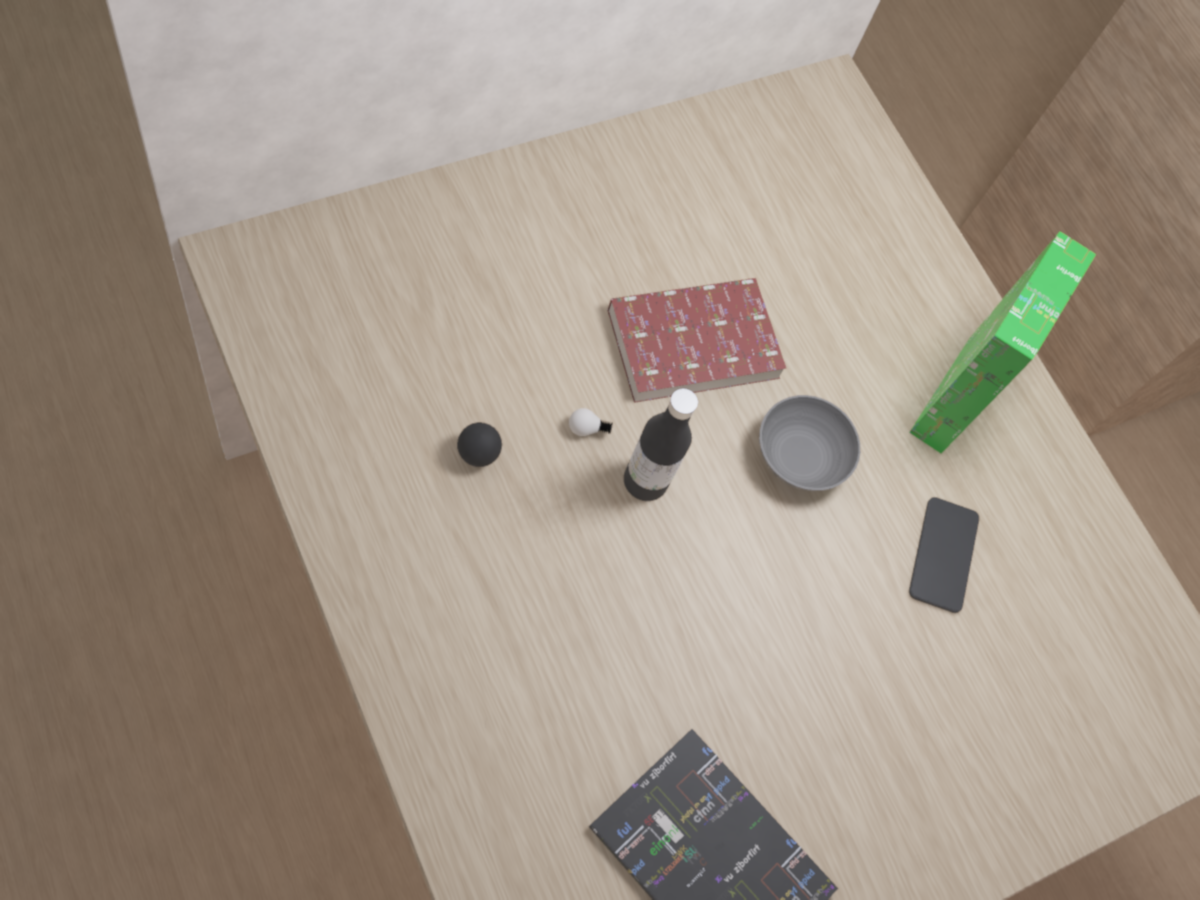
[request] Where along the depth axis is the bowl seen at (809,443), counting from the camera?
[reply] about 1.73 m
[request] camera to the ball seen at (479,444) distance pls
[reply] about 1.60 m
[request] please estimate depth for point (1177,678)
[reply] about 1.68 m
